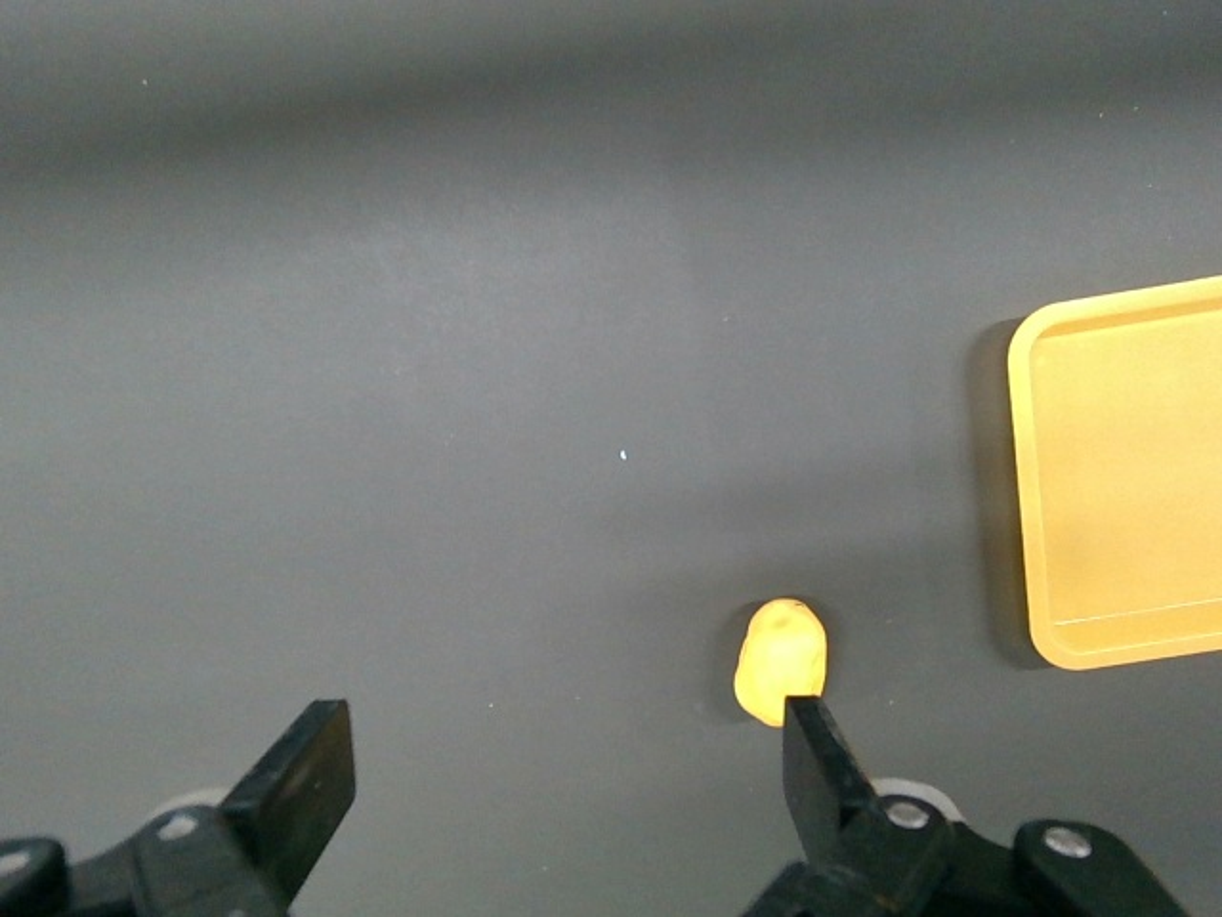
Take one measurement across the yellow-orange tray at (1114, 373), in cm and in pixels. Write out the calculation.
Real size ≈ 26.1 cm
Edges: (1115, 295), (1115, 663)
Size in the image = 663 - 295 = 368 px
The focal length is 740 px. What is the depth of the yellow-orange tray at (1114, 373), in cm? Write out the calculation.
Depth = focal length × real size / size in the image = 740 × 26.1 / 368 = 52.5 cm
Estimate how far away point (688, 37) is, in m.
0.502
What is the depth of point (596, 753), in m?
0.578
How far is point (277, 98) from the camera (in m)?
0.512
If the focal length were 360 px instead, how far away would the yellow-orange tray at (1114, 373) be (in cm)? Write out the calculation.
Depth = focal length × real size / size in the image = 360 × 26.1 / 368 = 25.5 cm
